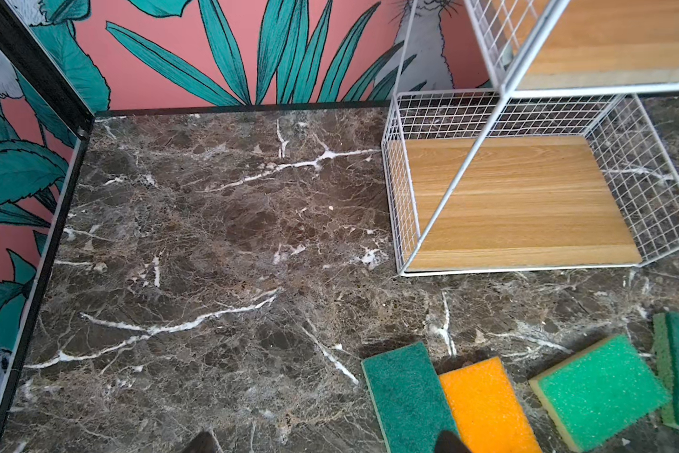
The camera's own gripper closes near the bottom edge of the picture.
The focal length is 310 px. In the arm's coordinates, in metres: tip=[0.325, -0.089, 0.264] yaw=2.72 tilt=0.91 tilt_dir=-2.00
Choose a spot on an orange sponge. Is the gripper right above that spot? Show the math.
Orange sponge: at (487, 413)
Where the gripper would land: (316, 436)
Gap right in the image ≈ 0.171 m
Gap up in the image ≈ 0.017 m
Image right, in the arm's axes = (cos(yaw), sin(yaw)) = (cos(2.72), sin(2.72)) = (-0.912, 0.409)
Image up, in the arm's axes = (-sin(yaw), cos(yaw)) = (-0.409, -0.912)
Move = gap right · image right + gap up · image up = 0.171 · (-0.912, 0.409) + 0.017 · (-0.409, -0.912) = (-0.163, 0.054) m
Goal = tip + move = (0.325, -0.089) + (-0.163, 0.054) = (0.162, -0.035) m
Distance to move = √((-0.163)² + 0.054²) = 0.172 m
Lined up (within 0.02 m)? 0.172 ≥ 0.02, so no
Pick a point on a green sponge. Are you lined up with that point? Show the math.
Green sponge: at (401, 376)
Where the gripper would land: (316, 436)
Gap right in the image ≈ 0.088 m
Gap up in the image ≈ 0.050 m
Image right, in the arm's axes = (cos(yaw), sin(yaw)) = (cos(2.72), sin(2.72)) = (-0.912, 0.409)
Image up, in the arm's axes = (-sin(yaw), cos(yaw)) = (-0.409, -0.912)
Move = gap right · image right + gap up · image up = 0.088 · (-0.912, 0.409) + 0.050 · (-0.409, -0.912) = (-0.101, -0.010) m
Goal = tip + move = (0.325, -0.089) + (-0.101, -0.010) = (0.224, -0.099) m
Distance to move = √((-0.101)² + (-0.010)²) = 0.101 m
Lined up (within 0.02 m)? 0.101 ≥ 0.02, so no
